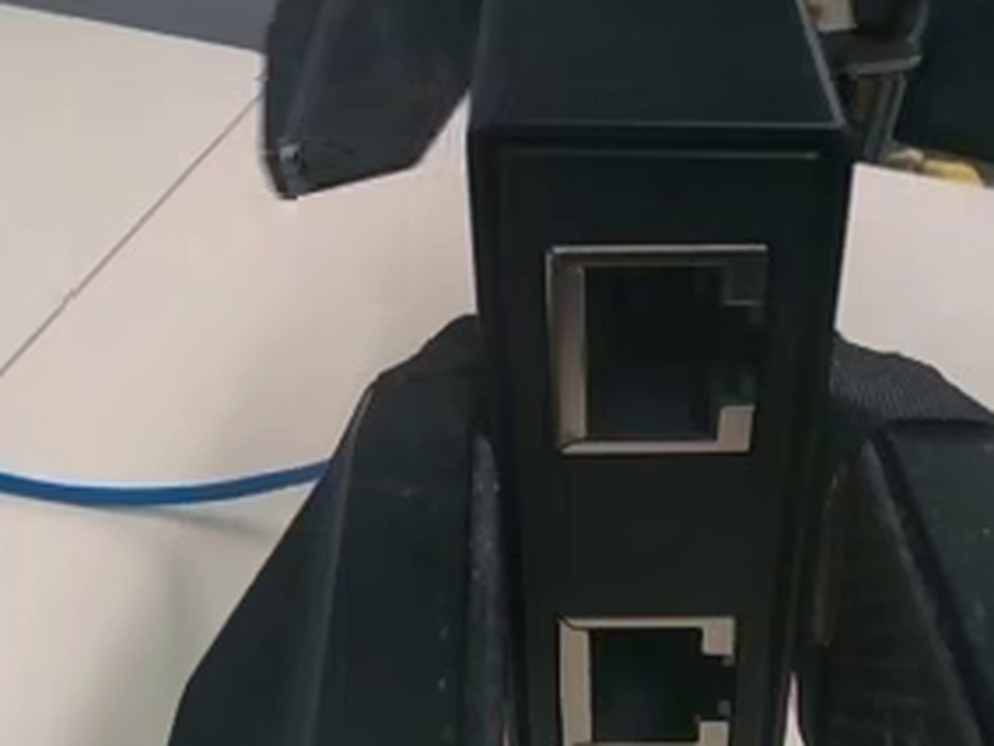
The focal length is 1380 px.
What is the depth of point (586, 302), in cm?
7.7
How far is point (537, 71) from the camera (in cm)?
7.9
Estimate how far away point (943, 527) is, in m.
0.069
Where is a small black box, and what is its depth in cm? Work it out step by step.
Position in the image: (656, 141)
Opposite edges: (484, 316), (831, 316)
Size in pixels = 831 - 484 = 347 px
Actual size ≈ 1.9 cm
Distance from the camera = focal length · actual size / size in pixels = 1380 · 1.9 / 347 = 7.6 cm
